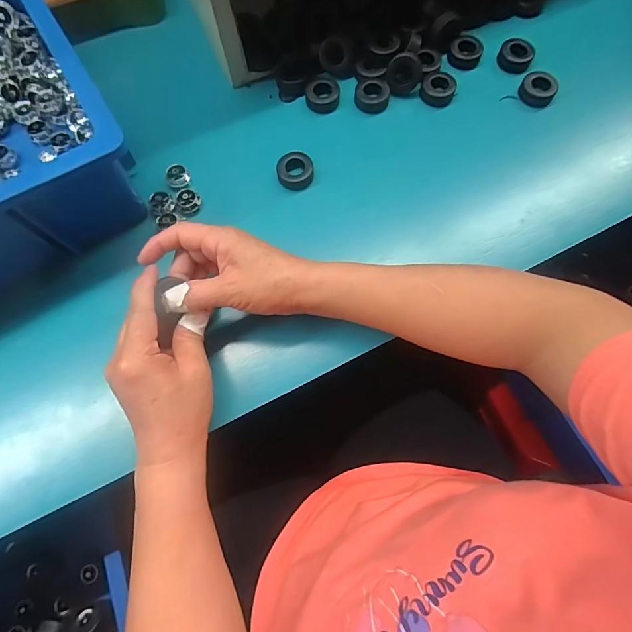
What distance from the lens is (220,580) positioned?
0.29 metres

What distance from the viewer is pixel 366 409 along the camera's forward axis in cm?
54.7

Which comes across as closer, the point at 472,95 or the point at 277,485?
the point at 472,95

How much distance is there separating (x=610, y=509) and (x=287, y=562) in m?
0.32

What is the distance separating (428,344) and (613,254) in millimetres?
569

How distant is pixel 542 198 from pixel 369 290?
9.92 inches

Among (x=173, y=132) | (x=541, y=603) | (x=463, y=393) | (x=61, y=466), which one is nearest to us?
(x=541, y=603)

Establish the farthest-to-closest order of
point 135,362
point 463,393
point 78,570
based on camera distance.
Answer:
point 463,393 > point 78,570 > point 135,362

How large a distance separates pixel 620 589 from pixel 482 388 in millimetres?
474

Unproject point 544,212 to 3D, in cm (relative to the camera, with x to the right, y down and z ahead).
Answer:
(23.5, -10.6, 40.3)

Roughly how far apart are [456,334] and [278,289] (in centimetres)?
14.8

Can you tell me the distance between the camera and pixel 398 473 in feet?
1.42

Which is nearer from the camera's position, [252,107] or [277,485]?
[252,107]

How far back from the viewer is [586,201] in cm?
40.7

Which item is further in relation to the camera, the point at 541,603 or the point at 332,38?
the point at 332,38

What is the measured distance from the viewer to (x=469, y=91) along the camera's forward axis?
47.1 centimetres

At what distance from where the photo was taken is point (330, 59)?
0.46 metres

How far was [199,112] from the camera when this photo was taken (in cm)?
45.6

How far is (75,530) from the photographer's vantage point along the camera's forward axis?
52.4cm

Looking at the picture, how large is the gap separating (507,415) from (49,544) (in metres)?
0.67

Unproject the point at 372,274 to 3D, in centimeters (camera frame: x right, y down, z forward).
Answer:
(4.4, -3.2, 30.2)

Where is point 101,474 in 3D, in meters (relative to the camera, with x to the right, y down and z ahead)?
(-0.182, 0.135, 0.335)

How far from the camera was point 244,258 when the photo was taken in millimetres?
300
